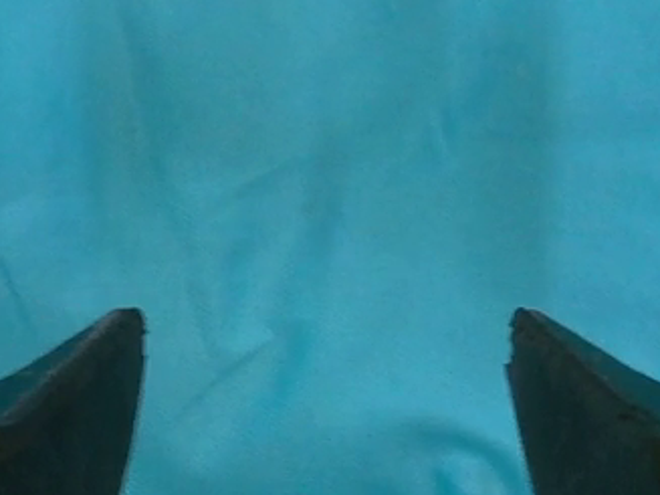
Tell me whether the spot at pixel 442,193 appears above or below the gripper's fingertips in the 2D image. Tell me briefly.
The spot at pixel 442,193 appears above the gripper's fingertips in the 2D image.
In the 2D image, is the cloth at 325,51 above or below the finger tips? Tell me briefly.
The cloth at 325,51 appears above the finger tips in the 2D image.
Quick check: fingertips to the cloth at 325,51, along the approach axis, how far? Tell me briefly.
Around 9.7 centimeters to go.
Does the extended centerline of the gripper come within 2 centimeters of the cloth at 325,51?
Yes
